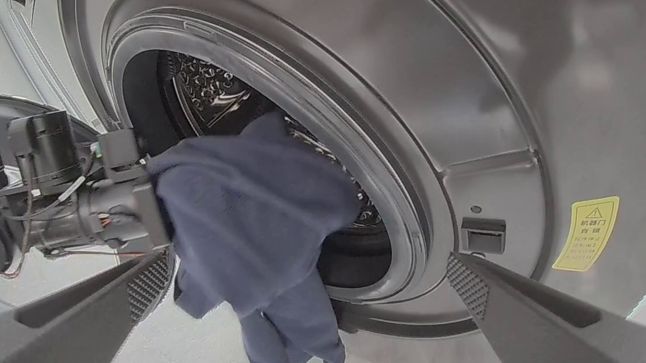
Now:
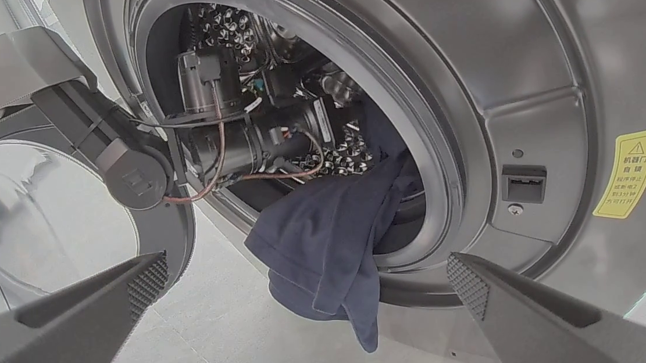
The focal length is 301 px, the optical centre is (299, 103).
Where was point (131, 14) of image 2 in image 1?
[107, 51]
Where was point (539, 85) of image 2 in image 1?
[495, 149]
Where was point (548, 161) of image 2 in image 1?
[507, 217]
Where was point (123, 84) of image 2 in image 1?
[105, 115]
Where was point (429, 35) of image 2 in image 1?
[386, 98]
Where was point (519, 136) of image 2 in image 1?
[477, 194]
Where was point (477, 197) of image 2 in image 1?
[440, 245]
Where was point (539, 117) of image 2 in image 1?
[496, 178]
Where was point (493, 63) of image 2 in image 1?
[449, 128]
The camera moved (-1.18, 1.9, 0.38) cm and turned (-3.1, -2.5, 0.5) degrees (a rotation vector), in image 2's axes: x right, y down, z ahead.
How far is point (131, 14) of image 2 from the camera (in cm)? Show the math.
Match in image 1: (107, 51)
Lens distortion: too large to triangulate
Estimated depth ≈ 23.2 cm
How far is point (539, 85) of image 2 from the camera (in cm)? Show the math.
Match in image 1: (495, 149)
Lens distortion: too large to triangulate
Estimated depth ≈ 9.6 cm
